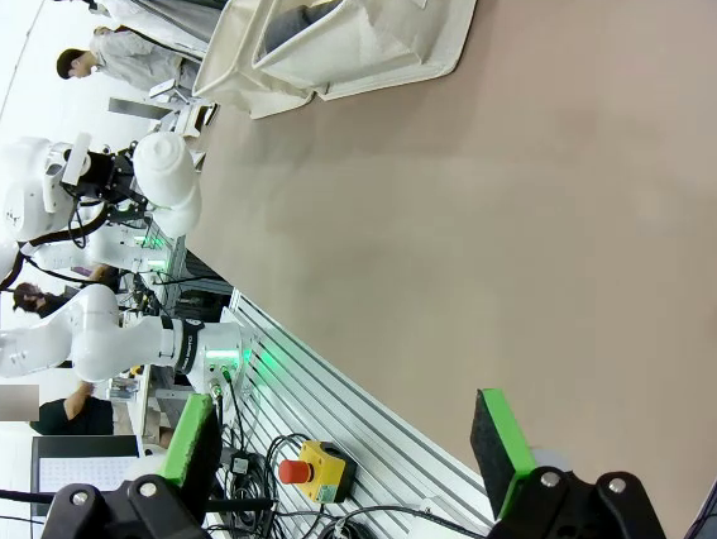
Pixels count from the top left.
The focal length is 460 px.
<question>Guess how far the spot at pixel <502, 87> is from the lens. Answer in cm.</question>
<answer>Maybe 36.2 cm.</answer>
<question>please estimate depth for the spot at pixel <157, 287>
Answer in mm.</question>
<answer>Approximately 1990 mm.</answer>
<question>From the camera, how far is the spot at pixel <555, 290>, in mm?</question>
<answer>Roughly 294 mm from the viewpoint.</answer>
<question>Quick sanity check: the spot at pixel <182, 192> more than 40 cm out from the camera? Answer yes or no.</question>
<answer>Yes</answer>
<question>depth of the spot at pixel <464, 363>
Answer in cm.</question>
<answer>34.7 cm or so.</answer>
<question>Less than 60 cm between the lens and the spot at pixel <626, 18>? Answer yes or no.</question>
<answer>Yes</answer>
